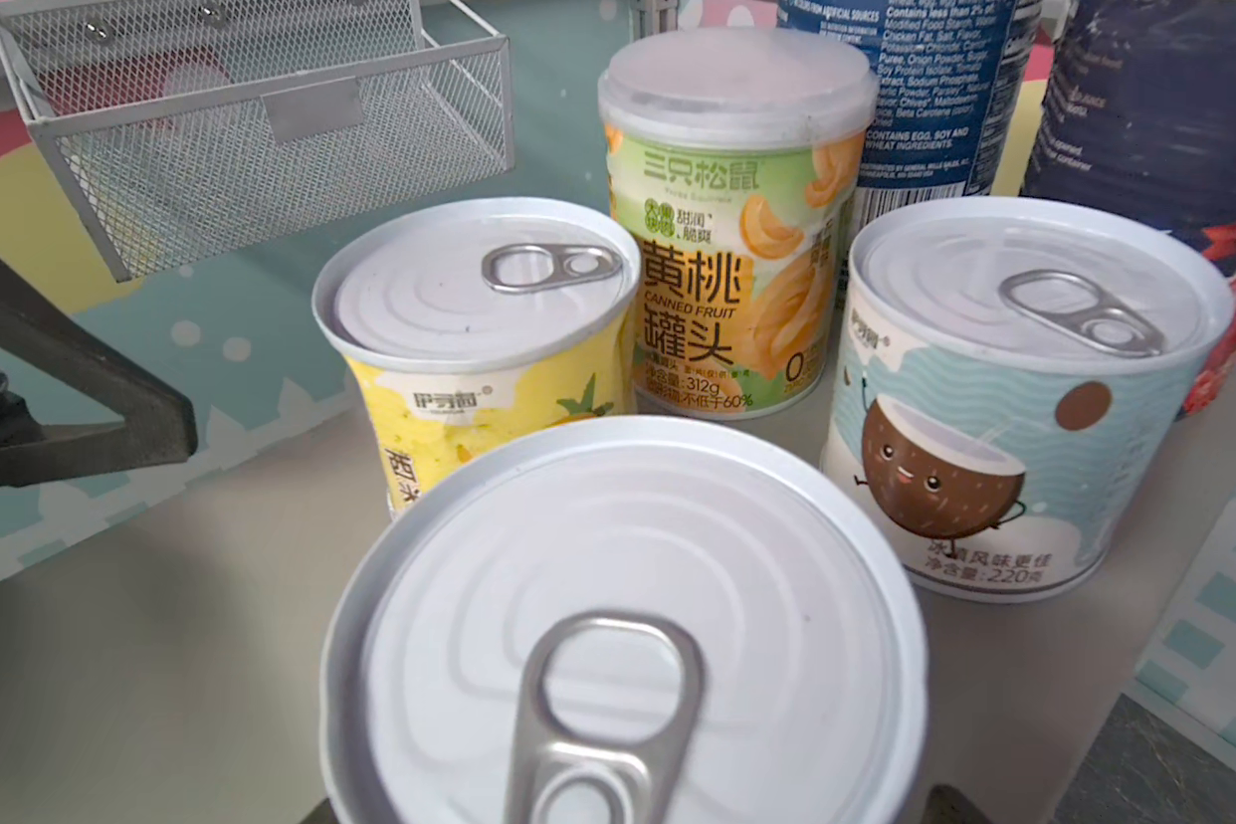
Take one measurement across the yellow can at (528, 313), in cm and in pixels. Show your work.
Physical size ≈ 6.5 cm
Endpoints: (358, 381), (635, 271)
Size in the image = √((635 − 358)² + (381 − 271)²) = 298 px
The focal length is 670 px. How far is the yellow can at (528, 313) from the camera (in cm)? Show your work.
Distance from the camera = focal length × physical size / size in the image = 670 × 6.5 / 298 = 14.6 cm
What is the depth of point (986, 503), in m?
0.14
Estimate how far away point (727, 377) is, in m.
0.20
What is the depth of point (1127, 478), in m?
0.14
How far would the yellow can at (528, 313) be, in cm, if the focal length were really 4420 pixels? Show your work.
Distance from the camera = focal length × physical size / size in the image = 4420 × 6.5 / 298 = 96.4 cm
